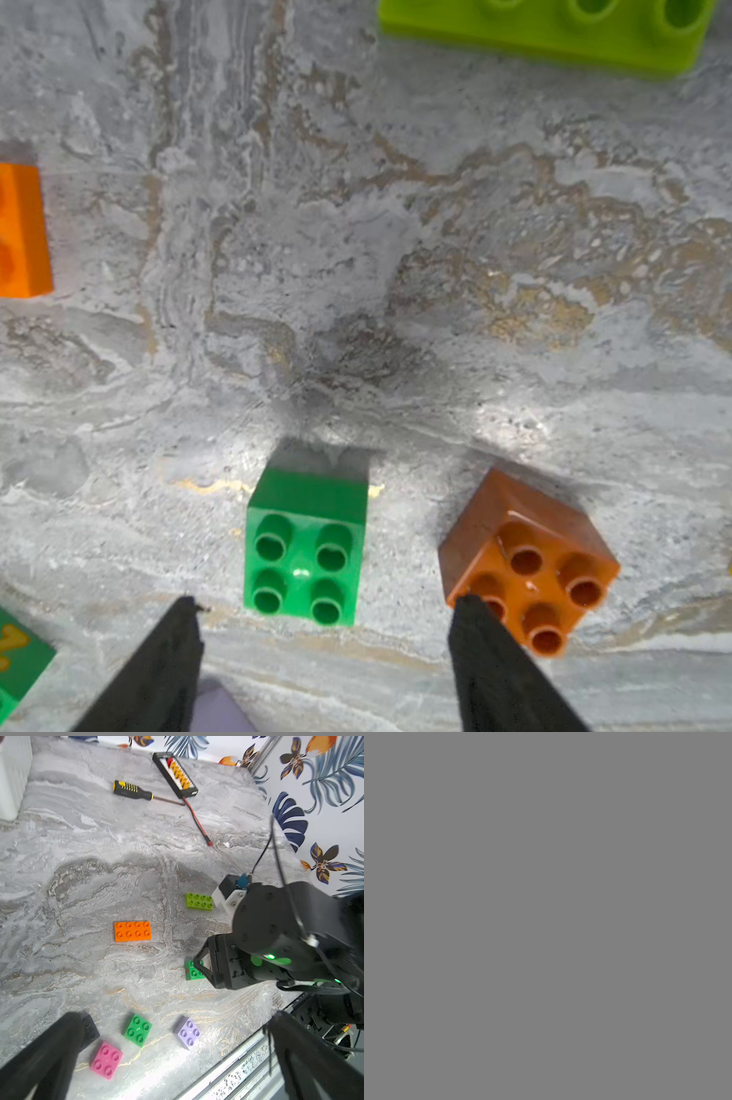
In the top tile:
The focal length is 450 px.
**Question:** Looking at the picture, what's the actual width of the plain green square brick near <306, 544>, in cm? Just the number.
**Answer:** 3.0

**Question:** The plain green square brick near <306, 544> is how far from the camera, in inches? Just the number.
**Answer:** 4.6

